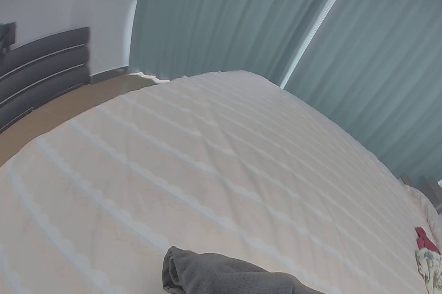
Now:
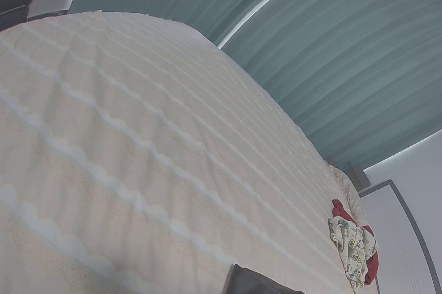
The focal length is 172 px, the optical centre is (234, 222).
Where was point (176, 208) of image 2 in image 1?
[332, 279]
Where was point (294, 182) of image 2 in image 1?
[386, 225]
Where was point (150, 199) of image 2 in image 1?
[319, 276]
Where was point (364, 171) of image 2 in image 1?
[439, 183]
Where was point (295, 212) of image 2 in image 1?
[392, 256]
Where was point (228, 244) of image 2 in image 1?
out of view
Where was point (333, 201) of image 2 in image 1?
[417, 230]
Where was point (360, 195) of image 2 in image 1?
[439, 212]
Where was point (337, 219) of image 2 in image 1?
[423, 252]
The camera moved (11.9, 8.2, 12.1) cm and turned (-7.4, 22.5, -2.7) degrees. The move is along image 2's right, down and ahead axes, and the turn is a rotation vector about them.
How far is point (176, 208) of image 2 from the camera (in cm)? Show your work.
In image 1: (332, 279)
Lens distortion: too large to triangulate
Depth ≈ 20.0 cm
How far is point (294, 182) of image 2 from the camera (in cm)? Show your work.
In image 1: (386, 225)
Lens distortion: too large to triangulate
Depth ≈ 51.5 cm
